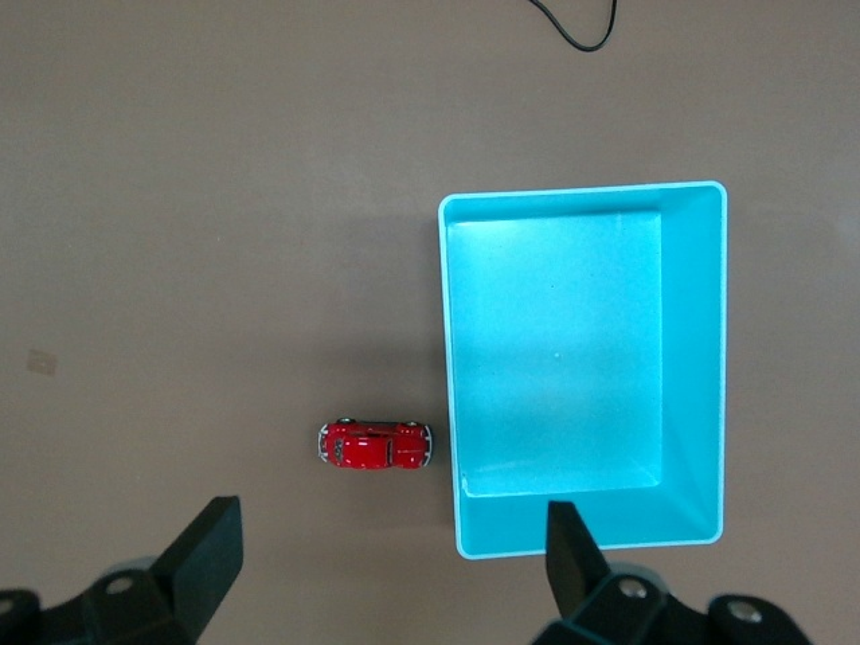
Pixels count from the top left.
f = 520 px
L/R offset to the toy at x=376, y=445 from the tips? Use a full sentence.

In the left-right direction, the toy at x=376, y=445 is displaced from the claw by 1.6 inches to the left.

I want to know how far the toy at x=376, y=445 is from the camera. Use a full sentence.

Relative to the camera, the toy at x=376, y=445 sits at a depth of 20.2 inches.

